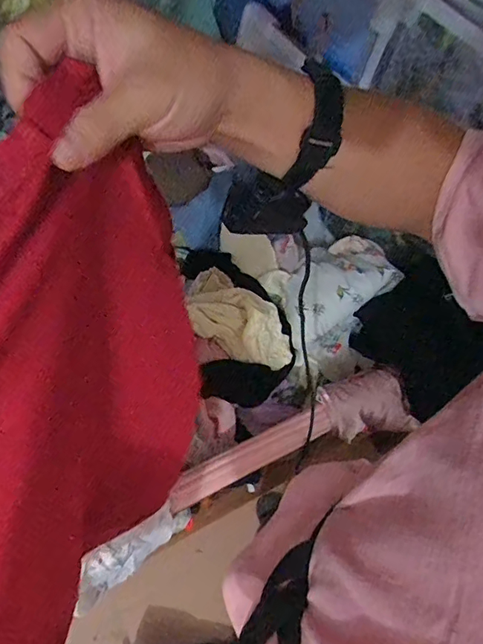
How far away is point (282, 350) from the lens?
84.4 cm

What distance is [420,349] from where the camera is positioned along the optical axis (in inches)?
36.53

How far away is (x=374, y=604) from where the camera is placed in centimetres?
33.2

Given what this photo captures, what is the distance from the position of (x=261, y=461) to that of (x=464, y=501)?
0.431m

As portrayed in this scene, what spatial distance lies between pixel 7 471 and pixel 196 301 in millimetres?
572

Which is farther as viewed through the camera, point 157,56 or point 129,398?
point 129,398

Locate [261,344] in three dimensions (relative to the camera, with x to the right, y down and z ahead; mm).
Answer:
(34, 40, 830)

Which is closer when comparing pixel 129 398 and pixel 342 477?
pixel 129 398

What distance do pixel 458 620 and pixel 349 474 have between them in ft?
0.975

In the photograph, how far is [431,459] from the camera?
1.143ft

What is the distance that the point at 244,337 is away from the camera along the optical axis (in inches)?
32.32

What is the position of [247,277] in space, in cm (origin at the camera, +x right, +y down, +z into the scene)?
(1.0, -8.3, 89.4)

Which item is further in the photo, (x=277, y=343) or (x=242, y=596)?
(x=277, y=343)

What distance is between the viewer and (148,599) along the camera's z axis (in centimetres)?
123.7

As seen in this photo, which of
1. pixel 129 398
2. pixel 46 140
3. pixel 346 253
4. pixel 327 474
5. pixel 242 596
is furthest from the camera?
pixel 346 253

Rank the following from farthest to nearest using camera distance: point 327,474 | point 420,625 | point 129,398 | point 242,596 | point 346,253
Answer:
point 346,253 > point 327,474 > point 242,596 > point 129,398 > point 420,625

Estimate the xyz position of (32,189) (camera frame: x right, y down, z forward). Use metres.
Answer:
(-0.089, -0.056, 0.202)

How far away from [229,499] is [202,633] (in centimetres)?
48.6

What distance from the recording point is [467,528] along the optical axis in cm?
28.4

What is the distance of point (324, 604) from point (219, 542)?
0.977 meters

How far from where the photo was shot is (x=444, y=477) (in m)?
0.324

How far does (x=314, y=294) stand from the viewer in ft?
2.800

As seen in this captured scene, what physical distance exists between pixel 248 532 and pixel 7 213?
4.129 ft
